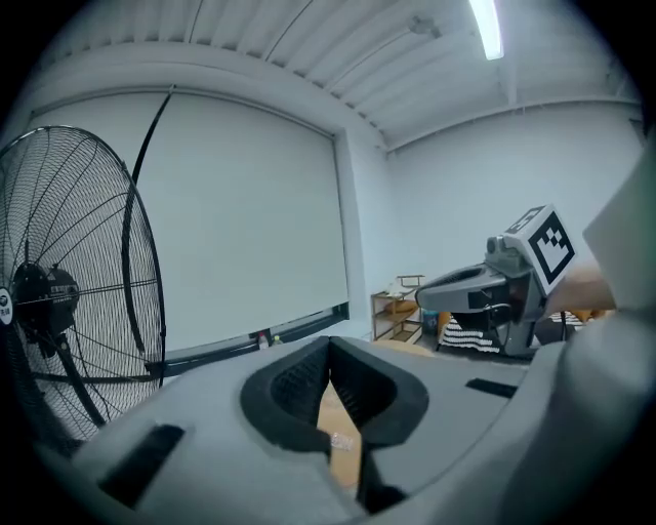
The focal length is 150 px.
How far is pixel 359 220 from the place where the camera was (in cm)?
151.6

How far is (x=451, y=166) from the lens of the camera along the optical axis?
1.589 meters

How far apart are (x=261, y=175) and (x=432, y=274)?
232.0cm

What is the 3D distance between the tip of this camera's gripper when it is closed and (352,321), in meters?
1.666

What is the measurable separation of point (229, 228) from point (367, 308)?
1.402 m

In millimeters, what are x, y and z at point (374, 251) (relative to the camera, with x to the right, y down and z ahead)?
(502, -118, 1660)

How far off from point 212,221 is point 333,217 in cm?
109.9

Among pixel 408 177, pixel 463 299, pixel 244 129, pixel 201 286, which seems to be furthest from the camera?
pixel 408 177

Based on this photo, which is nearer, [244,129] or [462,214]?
[244,129]

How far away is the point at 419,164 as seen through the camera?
1889mm

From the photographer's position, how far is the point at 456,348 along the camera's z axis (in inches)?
51.02

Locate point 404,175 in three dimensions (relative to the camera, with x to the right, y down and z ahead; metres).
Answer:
(1.167, -1.344, 2.080)

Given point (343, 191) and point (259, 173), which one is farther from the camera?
point (343, 191)

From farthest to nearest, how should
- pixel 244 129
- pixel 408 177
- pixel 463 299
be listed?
1. pixel 408 177
2. pixel 244 129
3. pixel 463 299

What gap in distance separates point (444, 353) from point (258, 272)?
197.5cm

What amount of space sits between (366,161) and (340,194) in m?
0.617

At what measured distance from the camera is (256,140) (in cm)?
103.9

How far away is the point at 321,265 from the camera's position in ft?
4.693

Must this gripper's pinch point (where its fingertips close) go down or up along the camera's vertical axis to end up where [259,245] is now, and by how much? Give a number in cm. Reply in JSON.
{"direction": "up", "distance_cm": 17.6}

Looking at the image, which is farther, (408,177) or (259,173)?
(408,177)

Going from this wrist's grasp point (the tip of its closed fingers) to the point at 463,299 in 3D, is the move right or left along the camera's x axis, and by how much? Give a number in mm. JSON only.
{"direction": "right", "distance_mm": 136}

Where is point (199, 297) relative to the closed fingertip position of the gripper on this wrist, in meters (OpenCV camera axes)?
(-0.802, 0.164, 0.667)

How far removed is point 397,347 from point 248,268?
1167 millimetres

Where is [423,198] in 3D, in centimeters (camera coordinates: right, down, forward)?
(136.1, -92.2, 193.0)

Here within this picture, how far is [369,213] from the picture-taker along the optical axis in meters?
1.649

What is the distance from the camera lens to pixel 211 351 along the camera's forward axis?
966mm

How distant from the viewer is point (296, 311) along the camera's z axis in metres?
1.230
